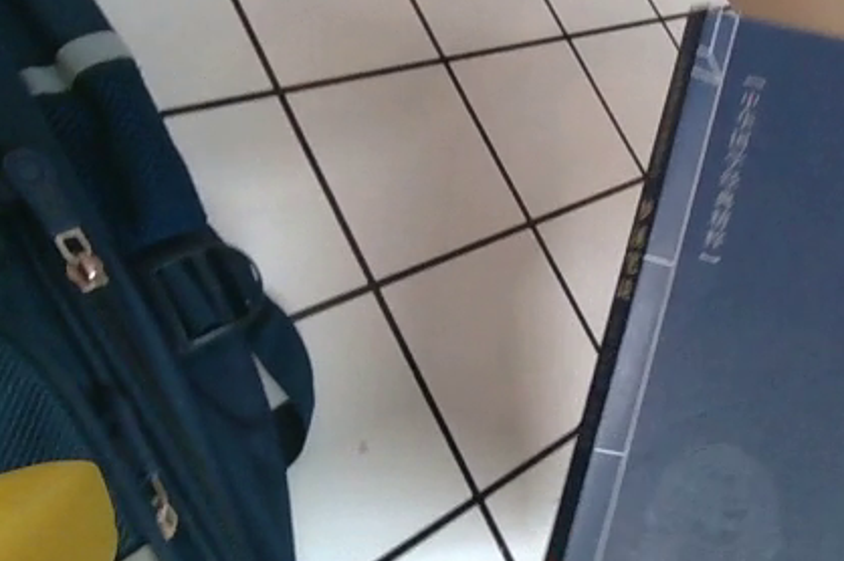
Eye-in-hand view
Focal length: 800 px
(1) If the gripper's fingertips can go 40 cm, is the zipper @ (27,168) too far away to reach in a straight line?
Solution: no
(2) To get the bag @ (55,307) onto the zipper @ (27,168), is the required image direction down or up?
Solution: up
(3) Looking at this image, would you say the bag @ (55,307) sits to the right of the gripper?
Solution: no
(4) Would moving the gripper ahead by 5.1 cm leave its fingertips short of the bag @ (55,307)?
Solution: yes
